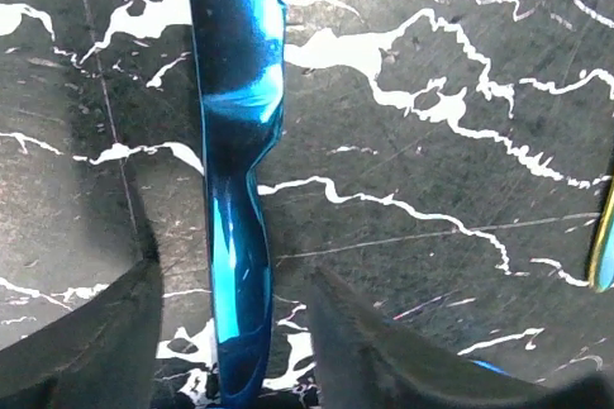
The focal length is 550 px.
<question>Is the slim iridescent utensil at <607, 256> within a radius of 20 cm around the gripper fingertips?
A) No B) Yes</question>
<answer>B</answer>
